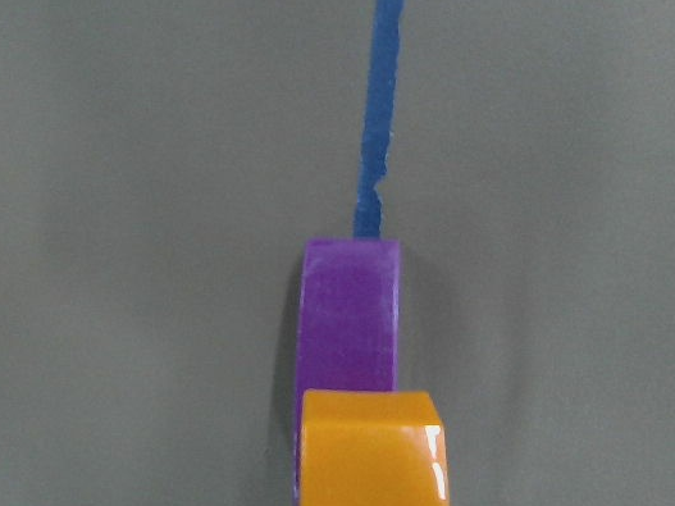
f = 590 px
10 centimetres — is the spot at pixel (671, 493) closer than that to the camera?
Nope
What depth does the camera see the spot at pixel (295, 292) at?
21.6 centimetres
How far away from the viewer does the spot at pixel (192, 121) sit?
21.4 centimetres
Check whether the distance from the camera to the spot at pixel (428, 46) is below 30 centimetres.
Yep
